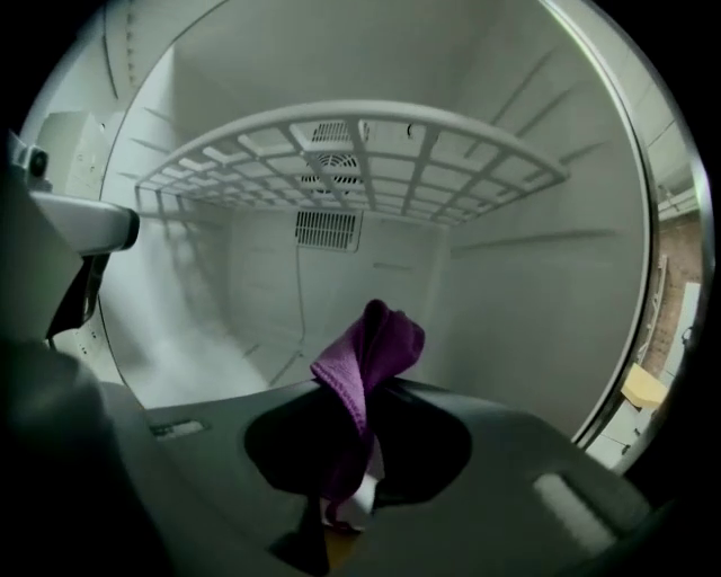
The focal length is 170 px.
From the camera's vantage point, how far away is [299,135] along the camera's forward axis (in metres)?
0.07

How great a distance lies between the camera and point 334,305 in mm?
240

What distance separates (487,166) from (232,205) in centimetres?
31.9

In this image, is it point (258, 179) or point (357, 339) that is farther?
point (258, 179)

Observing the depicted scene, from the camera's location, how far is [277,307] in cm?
25.1

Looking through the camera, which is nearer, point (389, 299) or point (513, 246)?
point (513, 246)

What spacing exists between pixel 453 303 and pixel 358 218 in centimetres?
16.0

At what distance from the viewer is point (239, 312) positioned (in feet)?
0.86

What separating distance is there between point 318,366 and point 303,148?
12.7 centimetres

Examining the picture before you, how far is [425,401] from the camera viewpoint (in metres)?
0.07

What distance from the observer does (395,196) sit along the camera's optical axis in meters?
0.14

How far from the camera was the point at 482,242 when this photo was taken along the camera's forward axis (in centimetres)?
13.2

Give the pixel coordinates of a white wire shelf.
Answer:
(348, 148)

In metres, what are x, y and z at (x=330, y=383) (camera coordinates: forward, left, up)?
(0.078, 0.016, -0.047)

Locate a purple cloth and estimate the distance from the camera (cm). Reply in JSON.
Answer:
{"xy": [371, 360], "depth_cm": 9.1}

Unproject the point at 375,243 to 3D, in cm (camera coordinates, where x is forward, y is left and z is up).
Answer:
(22.2, -1.6, 6.0)

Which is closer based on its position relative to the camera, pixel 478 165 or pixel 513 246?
pixel 478 165

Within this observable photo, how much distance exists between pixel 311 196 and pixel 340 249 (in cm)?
7.9

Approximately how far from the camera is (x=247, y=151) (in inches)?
3.28
